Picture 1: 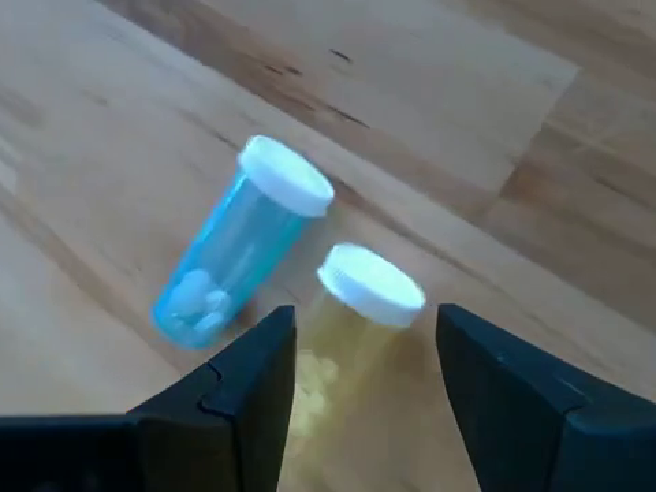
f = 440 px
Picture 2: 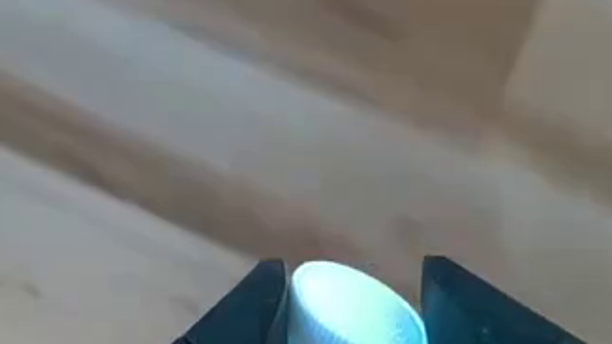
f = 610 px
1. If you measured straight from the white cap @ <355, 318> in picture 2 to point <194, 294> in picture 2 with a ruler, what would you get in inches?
2.3 inches
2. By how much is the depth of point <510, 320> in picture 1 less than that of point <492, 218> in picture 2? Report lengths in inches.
1.2 inches
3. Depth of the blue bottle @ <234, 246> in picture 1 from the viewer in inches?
4.8 inches
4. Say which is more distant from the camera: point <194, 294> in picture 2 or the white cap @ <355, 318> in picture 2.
Point <194, 294> in picture 2
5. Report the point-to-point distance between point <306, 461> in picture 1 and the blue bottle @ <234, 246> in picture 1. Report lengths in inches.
2.8 inches
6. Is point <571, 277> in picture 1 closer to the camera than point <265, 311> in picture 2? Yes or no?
No
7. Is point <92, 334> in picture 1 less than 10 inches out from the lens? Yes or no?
Yes
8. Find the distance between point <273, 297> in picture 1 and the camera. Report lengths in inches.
5.4 inches
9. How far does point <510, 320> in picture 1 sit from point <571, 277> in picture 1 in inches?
0.7 inches
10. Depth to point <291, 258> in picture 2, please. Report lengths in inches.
5.8 inches
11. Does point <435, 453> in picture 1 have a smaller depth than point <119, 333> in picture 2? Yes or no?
Yes
